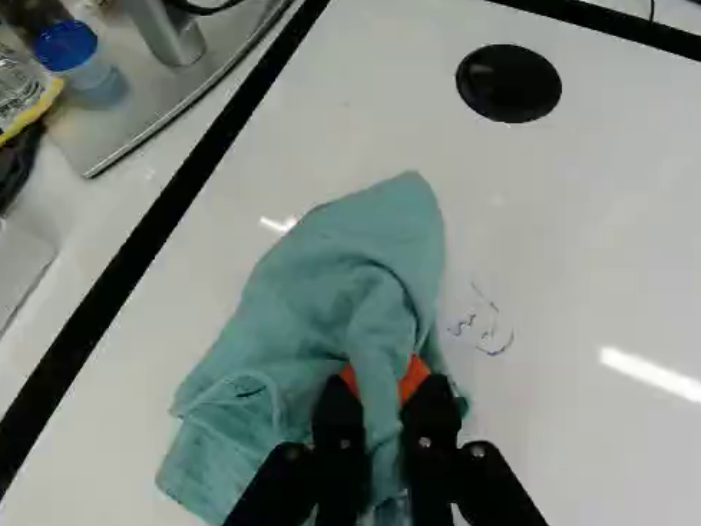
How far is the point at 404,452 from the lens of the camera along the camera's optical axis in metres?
0.116

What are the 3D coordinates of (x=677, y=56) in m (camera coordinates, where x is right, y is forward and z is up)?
(0.295, 0.300, 0.188)

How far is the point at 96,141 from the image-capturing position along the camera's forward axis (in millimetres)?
373

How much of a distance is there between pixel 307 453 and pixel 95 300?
0.273 m

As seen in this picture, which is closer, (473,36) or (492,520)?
(492,520)

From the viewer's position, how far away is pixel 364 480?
114mm

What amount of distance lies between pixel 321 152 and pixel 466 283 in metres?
0.152

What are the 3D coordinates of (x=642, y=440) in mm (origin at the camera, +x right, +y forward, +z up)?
(171, 173, -104)

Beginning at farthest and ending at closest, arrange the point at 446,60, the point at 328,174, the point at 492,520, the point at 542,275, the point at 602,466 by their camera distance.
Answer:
the point at 446,60
the point at 328,174
the point at 542,275
the point at 602,466
the point at 492,520

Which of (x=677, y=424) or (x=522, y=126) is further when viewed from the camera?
(x=522, y=126)

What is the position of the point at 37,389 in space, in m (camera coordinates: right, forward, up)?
(-0.245, 0.278, -0.100)

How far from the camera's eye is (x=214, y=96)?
393mm

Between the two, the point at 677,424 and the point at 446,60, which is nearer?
the point at 677,424

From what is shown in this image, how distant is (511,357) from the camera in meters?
0.202

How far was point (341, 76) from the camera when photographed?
1.045 feet

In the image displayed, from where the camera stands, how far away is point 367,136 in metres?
0.289

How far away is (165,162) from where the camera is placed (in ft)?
1.189

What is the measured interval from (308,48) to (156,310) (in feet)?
0.849

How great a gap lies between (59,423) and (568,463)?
30.3cm

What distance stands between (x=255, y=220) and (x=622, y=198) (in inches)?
10.73

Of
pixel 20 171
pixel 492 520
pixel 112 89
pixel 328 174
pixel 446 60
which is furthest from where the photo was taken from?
pixel 112 89

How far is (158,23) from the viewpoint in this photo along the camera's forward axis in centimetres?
36.4

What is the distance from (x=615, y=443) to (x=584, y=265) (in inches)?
4.54
